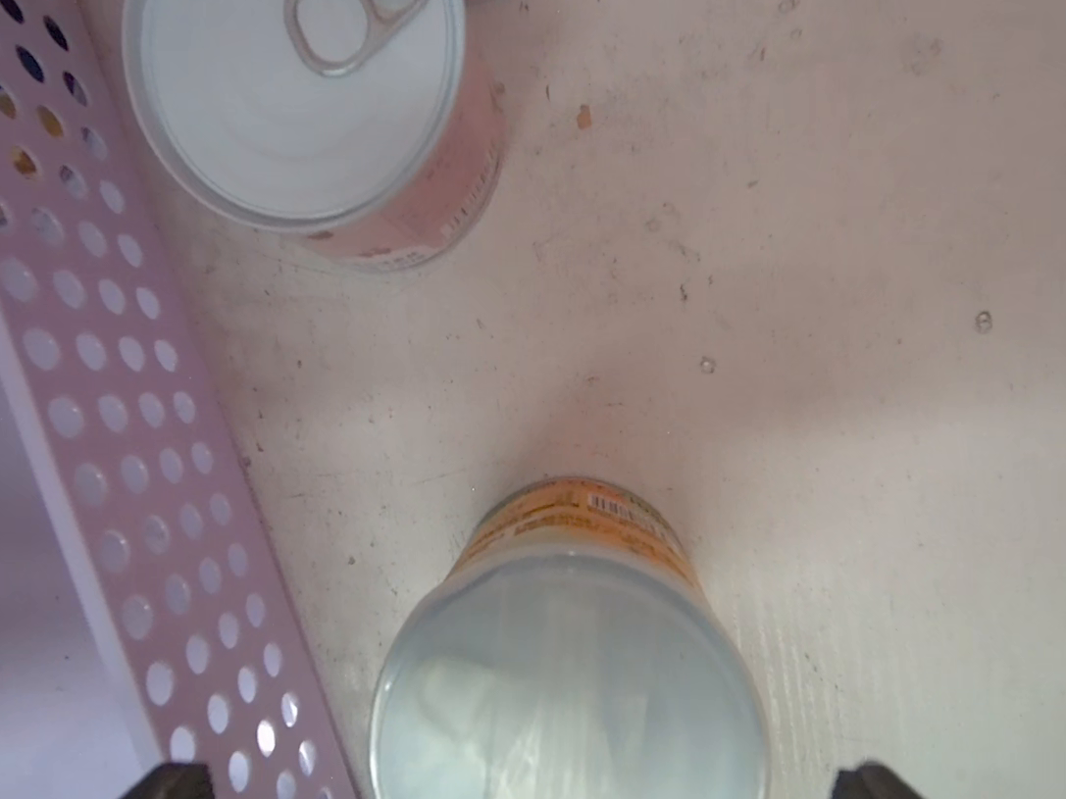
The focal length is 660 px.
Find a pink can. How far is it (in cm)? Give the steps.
Pixel: (313, 93)
Edge pixels: (138, 115), (464, 15)
Size in the image = √((464 − 138)² + (115 − 15)²) = 341 px
Real size ≈ 7.7 cm
Distance = focal length × real size / size in the image = 660 × 7.7 / 341 = 14.9 cm
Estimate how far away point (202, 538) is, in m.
0.18
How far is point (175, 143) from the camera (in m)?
0.15
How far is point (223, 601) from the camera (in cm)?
18.3
